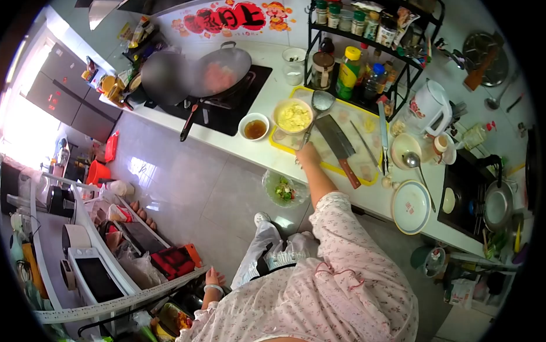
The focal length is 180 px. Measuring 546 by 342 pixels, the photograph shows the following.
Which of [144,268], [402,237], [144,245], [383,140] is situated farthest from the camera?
[402,237]

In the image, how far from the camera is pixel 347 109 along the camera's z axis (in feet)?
2.162

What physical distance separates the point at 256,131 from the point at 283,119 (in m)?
0.118

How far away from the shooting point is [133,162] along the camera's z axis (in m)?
3.334

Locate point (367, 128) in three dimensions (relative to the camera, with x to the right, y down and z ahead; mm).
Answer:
(378, -165, 627)

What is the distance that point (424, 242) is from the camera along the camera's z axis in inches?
40.76

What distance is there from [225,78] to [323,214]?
700 millimetres

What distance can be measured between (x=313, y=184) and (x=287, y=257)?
0.692 feet

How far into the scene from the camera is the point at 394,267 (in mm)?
177

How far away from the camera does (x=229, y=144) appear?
2.363ft

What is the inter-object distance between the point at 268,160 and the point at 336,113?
13.07 inches

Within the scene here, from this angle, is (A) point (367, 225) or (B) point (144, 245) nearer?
(B) point (144, 245)

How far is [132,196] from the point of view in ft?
5.352

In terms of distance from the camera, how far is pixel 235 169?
1.478 metres

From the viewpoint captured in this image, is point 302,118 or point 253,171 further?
point 253,171

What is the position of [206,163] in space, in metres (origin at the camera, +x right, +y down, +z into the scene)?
(-0.600, -0.069, 1.539)

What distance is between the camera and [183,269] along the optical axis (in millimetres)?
1090

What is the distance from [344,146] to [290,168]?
0.222 meters

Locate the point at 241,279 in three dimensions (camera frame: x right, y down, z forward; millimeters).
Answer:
(-89, 321, 454)

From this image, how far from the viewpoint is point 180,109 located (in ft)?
2.870

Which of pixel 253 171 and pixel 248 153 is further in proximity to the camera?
pixel 253 171

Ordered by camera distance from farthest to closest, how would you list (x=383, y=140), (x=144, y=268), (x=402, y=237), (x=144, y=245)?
(x=402, y=237), (x=144, y=245), (x=144, y=268), (x=383, y=140)

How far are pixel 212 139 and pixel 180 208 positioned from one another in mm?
1148
